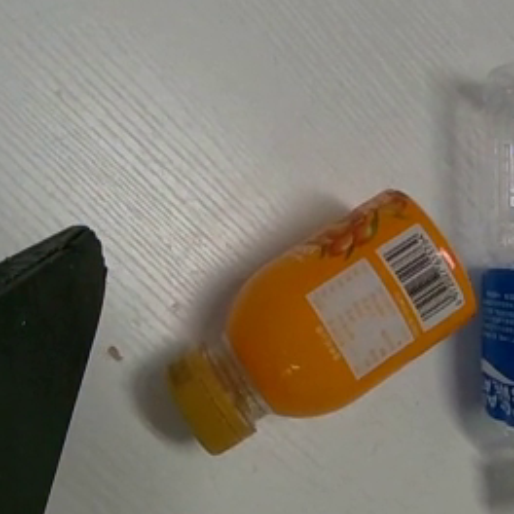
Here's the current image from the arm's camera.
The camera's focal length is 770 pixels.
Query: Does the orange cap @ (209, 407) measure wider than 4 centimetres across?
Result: No
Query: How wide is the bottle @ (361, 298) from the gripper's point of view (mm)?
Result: The physical width of the bottle @ (361, 298) comes out to 58 millimetres.
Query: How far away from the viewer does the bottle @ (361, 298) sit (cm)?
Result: The bottle @ (361, 298) appears at a camera distance of 27.8 centimetres.
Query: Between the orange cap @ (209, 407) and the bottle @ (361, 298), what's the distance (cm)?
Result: The orange cap @ (209, 407) and the bottle @ (361, 298) sit about 6.8 centimetres from each other.
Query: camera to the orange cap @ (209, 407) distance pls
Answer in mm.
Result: The camera sees the orange cap @ (209, 407) at a depth of 278 millimetres.
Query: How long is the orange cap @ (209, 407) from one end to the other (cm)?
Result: The longest visible dimension of the orange cap @ (209, 407) is 3.8 centimetres.
